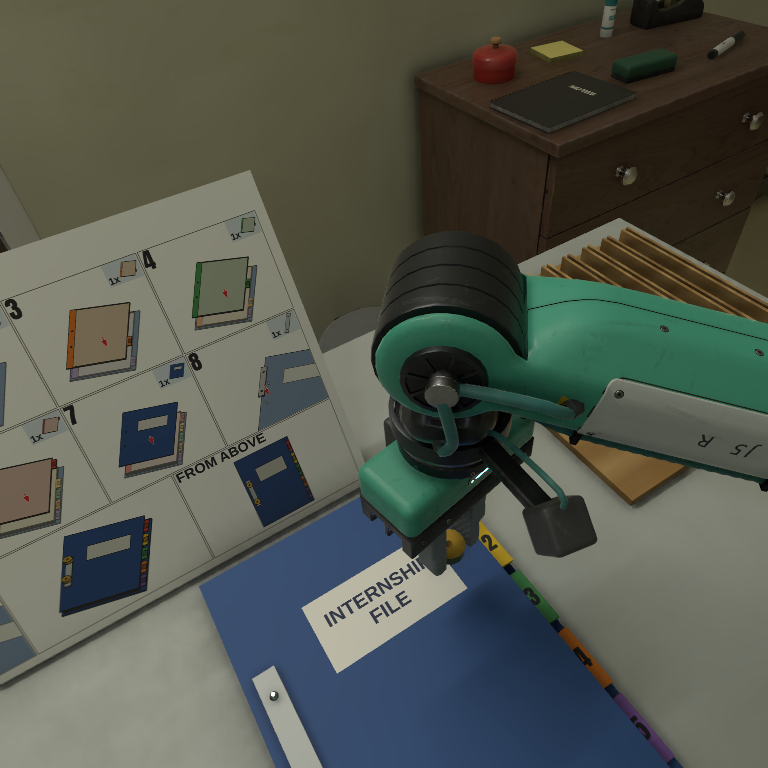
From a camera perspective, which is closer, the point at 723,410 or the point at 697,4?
the point at 723,410

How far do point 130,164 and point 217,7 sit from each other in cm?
29.5

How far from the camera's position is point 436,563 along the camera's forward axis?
430 millimetres

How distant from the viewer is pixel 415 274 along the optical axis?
281mm

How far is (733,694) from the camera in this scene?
44.2cm

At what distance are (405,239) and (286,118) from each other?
0.44 metres

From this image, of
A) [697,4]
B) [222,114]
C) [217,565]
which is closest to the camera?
[217,565]

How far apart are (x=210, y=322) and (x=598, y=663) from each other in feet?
1.33

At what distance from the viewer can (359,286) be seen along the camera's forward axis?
151.7 centimetres

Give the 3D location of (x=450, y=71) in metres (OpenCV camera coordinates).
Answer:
(0.135, -0.633, 1.234)

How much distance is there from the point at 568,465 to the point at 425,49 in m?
0.99

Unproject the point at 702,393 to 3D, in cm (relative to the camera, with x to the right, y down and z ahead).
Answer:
(14.1, 0.4, 27.0)

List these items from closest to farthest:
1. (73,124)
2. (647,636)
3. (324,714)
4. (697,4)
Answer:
(324,714) → (647,636) → (73,124) → (697,4)

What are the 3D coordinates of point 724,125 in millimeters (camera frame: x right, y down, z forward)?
(673, -511, 1204)

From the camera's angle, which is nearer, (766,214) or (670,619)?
(670,619)

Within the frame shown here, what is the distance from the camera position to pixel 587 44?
128.4 centimetres

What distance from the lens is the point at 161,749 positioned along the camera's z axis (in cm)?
44.5

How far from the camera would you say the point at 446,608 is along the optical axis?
1.573 feet

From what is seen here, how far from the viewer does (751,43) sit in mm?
1220

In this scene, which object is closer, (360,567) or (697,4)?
(360,567)

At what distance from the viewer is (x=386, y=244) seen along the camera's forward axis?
1.48 m

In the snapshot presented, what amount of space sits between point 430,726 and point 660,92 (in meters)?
1.11

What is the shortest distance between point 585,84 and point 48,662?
1.17 meters
